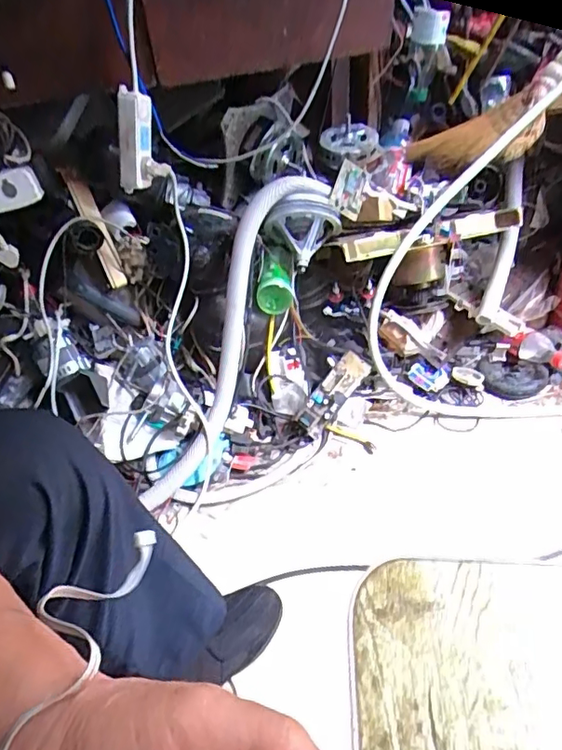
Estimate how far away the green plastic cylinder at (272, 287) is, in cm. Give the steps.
Edges: (272, 260), (272, 315)
Actual size: about 10.6 cm
Apparent size = 315 - 260 = 55 px
Focal length: about 540 px
Depth = focal length * actual size / apparent size = 540 * 10.6 / 55 = 104.1 cm
